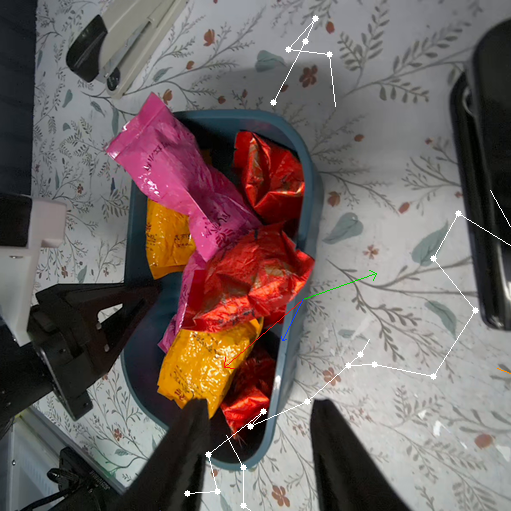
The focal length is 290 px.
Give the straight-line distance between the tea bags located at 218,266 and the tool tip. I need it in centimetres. 11.5 cm
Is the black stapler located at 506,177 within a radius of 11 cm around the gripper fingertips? No
